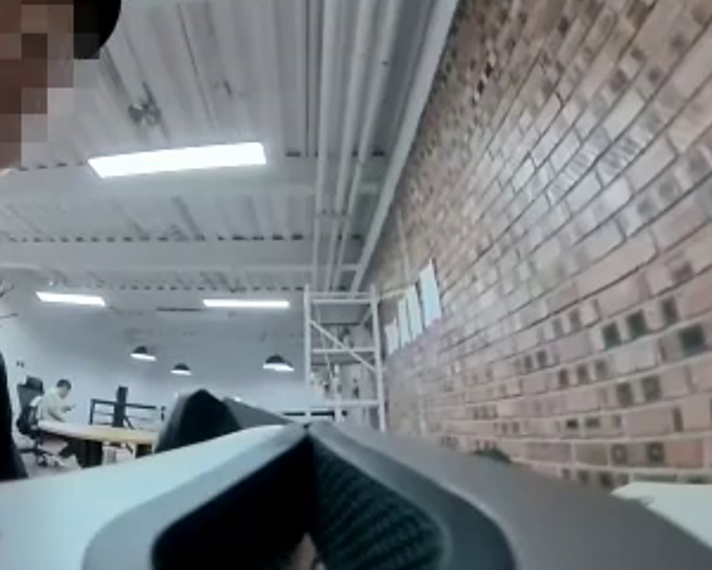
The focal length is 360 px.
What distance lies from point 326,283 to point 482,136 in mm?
3608

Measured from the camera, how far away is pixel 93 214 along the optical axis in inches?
135.48

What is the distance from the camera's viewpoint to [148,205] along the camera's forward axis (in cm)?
338.9

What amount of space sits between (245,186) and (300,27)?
142.5cm

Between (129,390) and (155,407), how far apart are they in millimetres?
492

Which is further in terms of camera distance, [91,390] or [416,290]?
[91,390]

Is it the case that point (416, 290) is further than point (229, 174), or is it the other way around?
point (229, 174)

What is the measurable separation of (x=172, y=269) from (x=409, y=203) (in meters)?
3.29

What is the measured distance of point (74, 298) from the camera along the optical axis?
166.86 inches

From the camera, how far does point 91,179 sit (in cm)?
270.7

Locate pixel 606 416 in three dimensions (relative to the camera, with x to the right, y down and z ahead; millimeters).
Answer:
(537, 292, 693)

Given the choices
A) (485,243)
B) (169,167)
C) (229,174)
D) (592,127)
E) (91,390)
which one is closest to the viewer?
(592,127)

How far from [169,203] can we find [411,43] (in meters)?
2.83

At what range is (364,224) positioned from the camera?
383.1 centimetres

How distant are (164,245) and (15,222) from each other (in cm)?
209.3

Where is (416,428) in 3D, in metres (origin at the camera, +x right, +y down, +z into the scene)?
(0.359, 0.838, 2.062)

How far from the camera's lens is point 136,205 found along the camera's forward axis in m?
3.37

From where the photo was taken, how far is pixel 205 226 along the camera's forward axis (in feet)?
12.89

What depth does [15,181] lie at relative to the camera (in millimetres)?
2602

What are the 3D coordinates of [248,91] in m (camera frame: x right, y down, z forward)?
(-0.747, -1.360, 2.212)

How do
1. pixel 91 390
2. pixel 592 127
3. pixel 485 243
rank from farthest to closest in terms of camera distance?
pixel 91 390 → pixel 485 243 → pixel 592 127

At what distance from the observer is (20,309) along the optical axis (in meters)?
4.25

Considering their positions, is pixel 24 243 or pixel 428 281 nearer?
pixel 428 281
